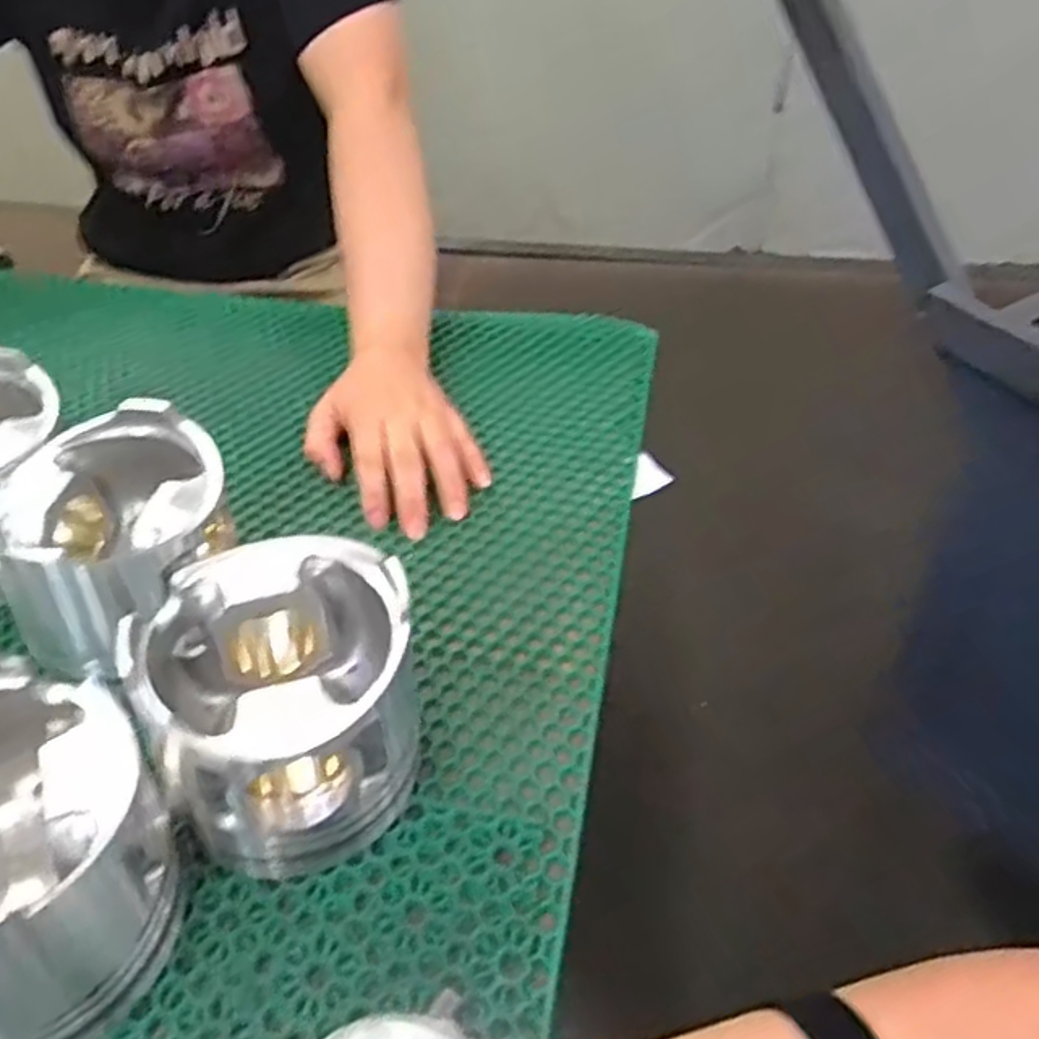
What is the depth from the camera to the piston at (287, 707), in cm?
40.7
